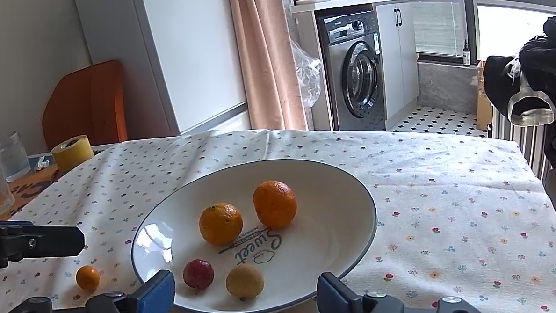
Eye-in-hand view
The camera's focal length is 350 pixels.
1. If the yellow fruit at (222, 223) slides right in the image, does the sideways gap between it and the yellow tape roll at (74, 152) get smaller?
1: no 2: yes
1
2. If an ultrasonic sensor beside the lens pinged both, which echo would return first: the yellow tape roll at (74, 152) or the yellow fruit at (222, 223)?
1: the yellow fruit 2: the yellow tape roll
1
3. After turning this image 90 degrees to the left, is the yellow tape roll at (74, 152) in the top or bottom half?
1: top 2: bottom
2
4. If you ran a tape measure from the lens to each object, which of the yellow tape roll at (74, 152) or the yellow fruit at (222, 223) would give the smaller reading?
1: the yellow fruit 2: the yellow tape roll
1
